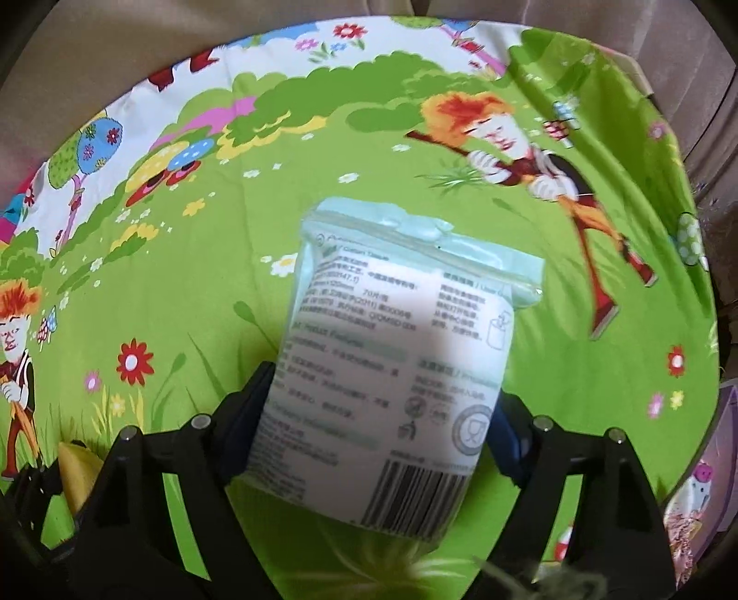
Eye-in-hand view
In this image, the depth of the surface at x=386, y=116 is roughly 22.1 centimetres.
The depth of the surface at x=538, y=277 minus the depth of the surface at x=360, y=517 comes out to 4.6 centimetres.
Relative to the camera, the tissue pack @ x=392, y=364 sits at a depth of 8.0 centimetres.
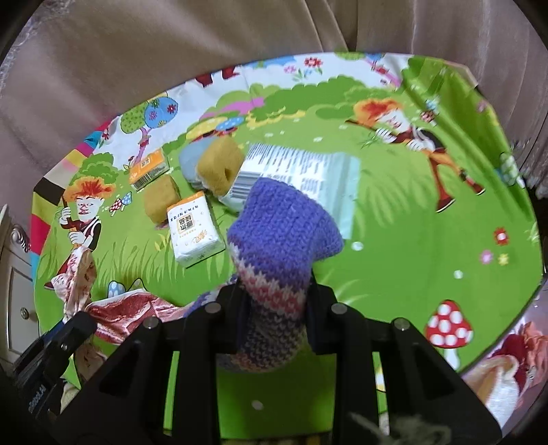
In this image, the depth of the knitted purple sock @ x=280, y=240 is roughly 9.0 centimetres.
The depth of the surface at x=129, y=277 minus the depth of the surface at x=422, y=236 comes out to 3.4 centimetres.
Relative to the camera, the surface at x=409, y=223 sits at a depth of 19.2 centimetres.
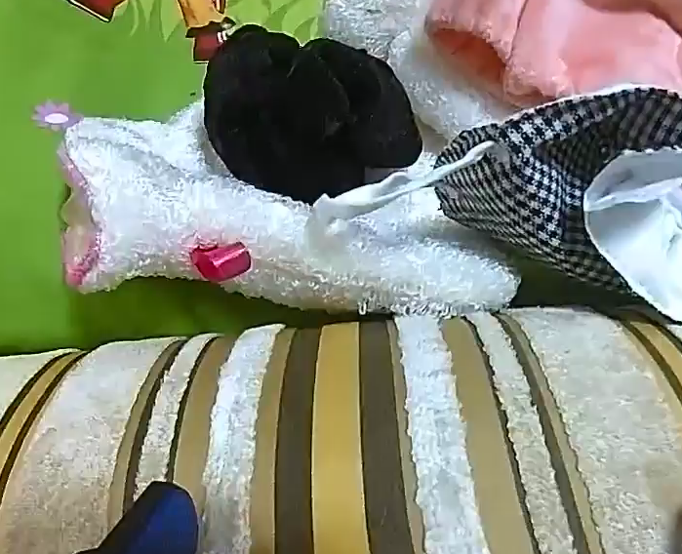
In this image, the depth of the surface at x=37, y=50 is roughly 24.1 centimetres.
Relative to the camera, the white terry cloth @ x=261, y=224 sits at a depth of 17.1 centimetres.
